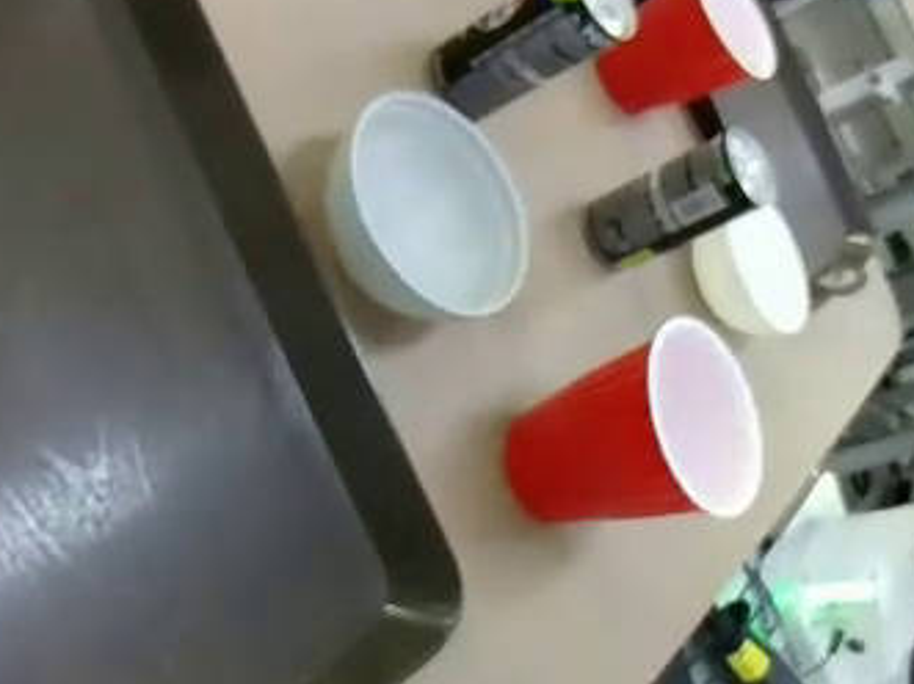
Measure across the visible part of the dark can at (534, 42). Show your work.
Real span: about 4.8 cm
Opposite edges: (512, 1), (553, 77)
Span in pixels = sqrt((553 - 512)^2 + (77 - 1)^2) = 86 px
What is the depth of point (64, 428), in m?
0.365
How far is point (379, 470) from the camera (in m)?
0.441
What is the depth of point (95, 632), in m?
0.356
